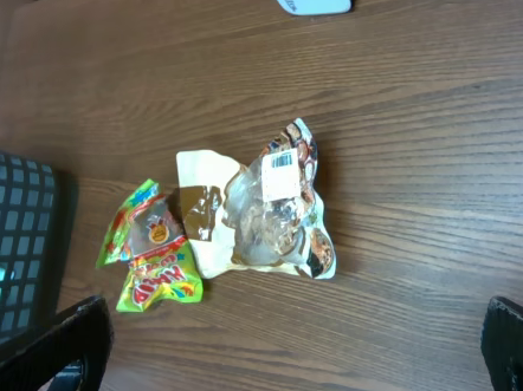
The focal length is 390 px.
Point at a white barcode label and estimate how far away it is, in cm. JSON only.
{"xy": [281, 173], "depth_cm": 38.7}
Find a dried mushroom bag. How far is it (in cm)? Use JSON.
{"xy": [254, 223], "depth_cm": 40.7}
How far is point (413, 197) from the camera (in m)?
0.364
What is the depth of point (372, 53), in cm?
40.8
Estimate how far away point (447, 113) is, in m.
0.359
